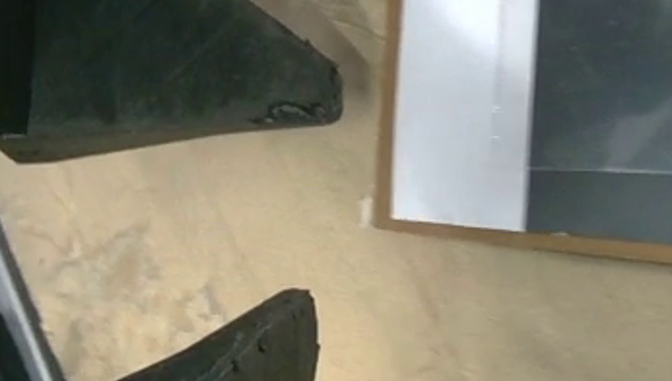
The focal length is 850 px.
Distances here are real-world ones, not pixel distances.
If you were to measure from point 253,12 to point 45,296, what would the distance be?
0.169m

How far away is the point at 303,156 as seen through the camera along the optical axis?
228mm

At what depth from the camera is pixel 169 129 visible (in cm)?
19.8

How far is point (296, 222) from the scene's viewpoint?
229 millimetres

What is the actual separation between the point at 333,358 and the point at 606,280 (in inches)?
3.22

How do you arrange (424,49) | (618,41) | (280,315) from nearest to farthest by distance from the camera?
1. (280,315)
2. (618,41)
3. (424,49)

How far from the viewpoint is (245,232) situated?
0.245 m

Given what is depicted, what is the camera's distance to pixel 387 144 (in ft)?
0.671

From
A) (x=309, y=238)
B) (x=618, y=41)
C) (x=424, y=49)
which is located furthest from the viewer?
(x=309, y=238)

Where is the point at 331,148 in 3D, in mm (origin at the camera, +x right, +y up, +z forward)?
(0, 11, 220)

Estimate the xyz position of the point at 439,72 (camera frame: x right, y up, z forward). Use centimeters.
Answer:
(2.4, 2.7, 19.1)

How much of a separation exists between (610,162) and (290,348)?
0.070 metres

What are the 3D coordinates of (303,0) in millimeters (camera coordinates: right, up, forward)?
(-8, 50, 228)

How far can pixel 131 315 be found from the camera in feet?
0.940

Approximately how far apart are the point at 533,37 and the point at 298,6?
0.079 metres

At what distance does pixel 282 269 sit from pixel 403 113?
0.193 ft

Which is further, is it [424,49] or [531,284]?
[424,49]

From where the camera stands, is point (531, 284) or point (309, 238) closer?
point (531, 284)

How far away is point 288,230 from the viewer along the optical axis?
0.760 feet

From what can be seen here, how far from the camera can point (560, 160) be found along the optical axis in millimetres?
166

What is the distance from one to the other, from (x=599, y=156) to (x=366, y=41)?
0.242ft

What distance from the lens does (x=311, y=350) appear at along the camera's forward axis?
15.0 centimetres

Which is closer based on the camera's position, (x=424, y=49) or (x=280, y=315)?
(x=280, y=315)
